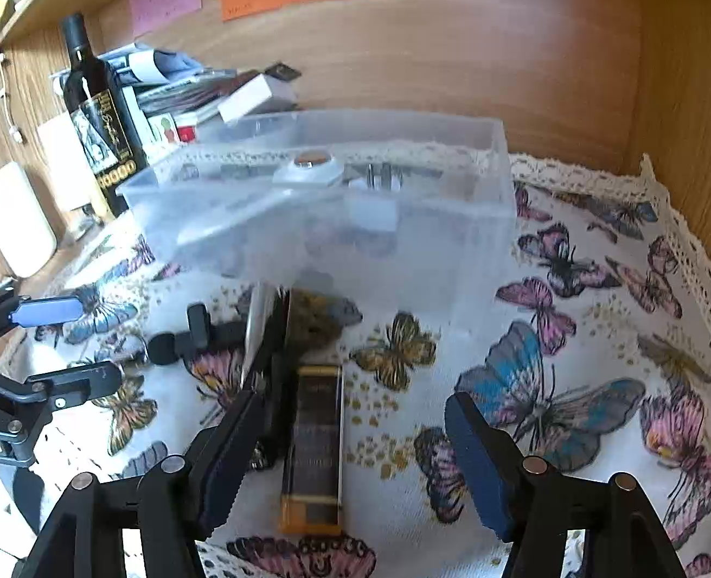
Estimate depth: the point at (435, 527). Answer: 0.099 m
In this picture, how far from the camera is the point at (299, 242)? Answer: 0.171 m
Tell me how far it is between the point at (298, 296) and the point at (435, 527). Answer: 0.144 m
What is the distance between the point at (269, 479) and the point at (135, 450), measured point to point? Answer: 0.076 m
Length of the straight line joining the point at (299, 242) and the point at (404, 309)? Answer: 0.067 m
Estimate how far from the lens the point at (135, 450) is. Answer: 0.126 m
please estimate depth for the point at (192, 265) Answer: 0.226 m
